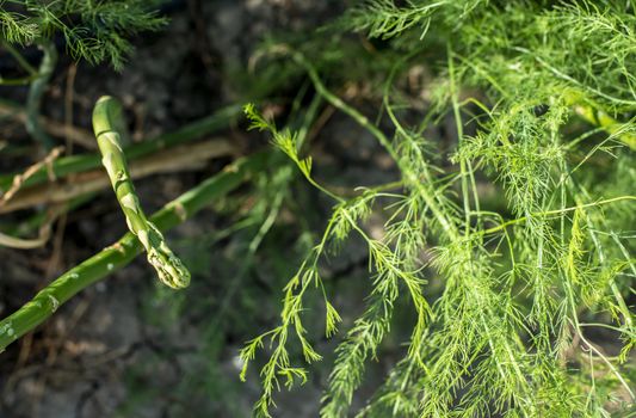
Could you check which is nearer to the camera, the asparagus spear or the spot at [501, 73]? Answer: the asparagus spear
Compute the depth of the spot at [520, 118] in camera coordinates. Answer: ~64.2 cm
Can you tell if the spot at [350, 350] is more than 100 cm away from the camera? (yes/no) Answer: no
